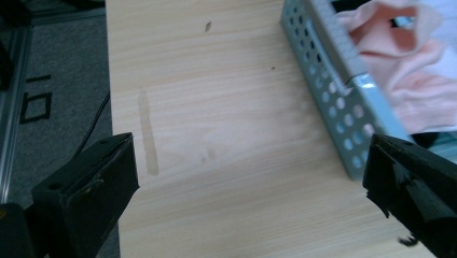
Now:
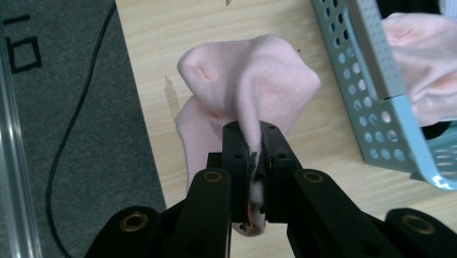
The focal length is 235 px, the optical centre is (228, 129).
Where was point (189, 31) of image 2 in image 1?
[169, 50]
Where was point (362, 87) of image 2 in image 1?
[333, 89]
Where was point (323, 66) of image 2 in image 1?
[298, 81]
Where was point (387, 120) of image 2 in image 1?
[360, 115]
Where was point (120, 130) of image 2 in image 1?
hidden
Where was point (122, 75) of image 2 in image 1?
hidden
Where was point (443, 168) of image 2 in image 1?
hidden
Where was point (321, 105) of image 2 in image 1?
[298, 118]
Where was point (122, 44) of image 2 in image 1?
hidden
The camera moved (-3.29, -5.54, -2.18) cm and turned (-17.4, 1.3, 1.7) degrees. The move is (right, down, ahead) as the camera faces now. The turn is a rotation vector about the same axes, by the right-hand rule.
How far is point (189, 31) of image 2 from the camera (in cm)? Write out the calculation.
Match in image 1: (169, 50)
Lens distortion: small
Without the rotation = (169, 50) rotated by (17.4, -1.3, -1.7) degrees = (149, -40)
Parallax in y = -40 − 31 = -71 px
Pixels from centre = -40 − 129 = -169 px
Depth = (focal length × move down − pixels from centre × move ahead) ÷ parallax = (235 × (-5.54) − (-169) × (-2.18)) ÷ (-71) = (-1301.9 − 368.42) ÷ (-71) = -1670.32 ÷ (-71) = 23.5 cm
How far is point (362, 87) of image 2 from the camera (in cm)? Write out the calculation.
Match in image 1: (333, 89)
Lens distortion: small
Without the rotation = (333, 89) rotated by (17.4, -1.3, -1.7) degrees = (335, 6)
Parallax in y = 6 − 87 = -81 px
Pixels from centre = 6 − 129 = -123 px
Depth = (focal length × move down − pixels from centre × move ahead) ÷ parallax = (235 × (-5.54) − (-123) × (-2.18)) ÷ (-81) = (-1301.9 − 268.14) ÷ (-81) = -1570.04 ÷ (-81) = 19.4 cm
